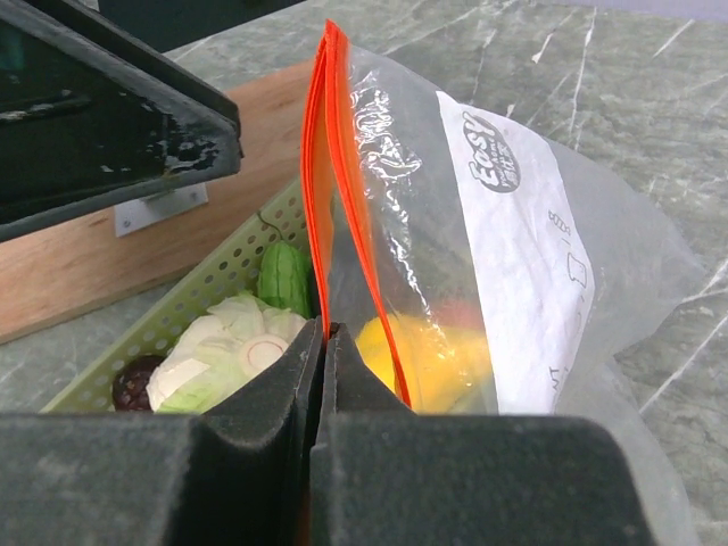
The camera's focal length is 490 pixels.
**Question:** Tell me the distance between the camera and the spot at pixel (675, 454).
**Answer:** 12.8in

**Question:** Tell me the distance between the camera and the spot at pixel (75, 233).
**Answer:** 19.7in

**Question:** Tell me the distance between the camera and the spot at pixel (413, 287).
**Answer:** 5.2in

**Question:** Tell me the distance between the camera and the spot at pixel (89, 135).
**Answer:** 4.2in

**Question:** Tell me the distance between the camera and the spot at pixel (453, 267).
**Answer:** 5.4in

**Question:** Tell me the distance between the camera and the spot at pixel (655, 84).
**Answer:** 18.6in

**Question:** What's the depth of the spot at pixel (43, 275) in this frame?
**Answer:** 18.9in

